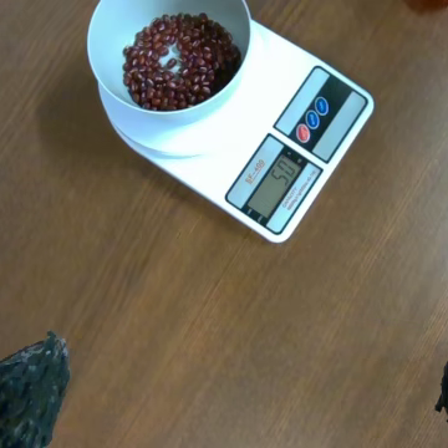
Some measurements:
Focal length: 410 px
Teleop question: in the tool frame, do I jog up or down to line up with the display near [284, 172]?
down
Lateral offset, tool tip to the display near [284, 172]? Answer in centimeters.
right by 1.9 cm
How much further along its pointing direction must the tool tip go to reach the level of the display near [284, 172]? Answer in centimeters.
about 25.2 cm
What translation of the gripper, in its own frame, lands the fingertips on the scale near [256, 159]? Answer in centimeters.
left by 0.4 cm, then down by 2.8 cm, then forward by 25.6 cm
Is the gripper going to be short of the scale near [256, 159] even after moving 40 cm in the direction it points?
nope
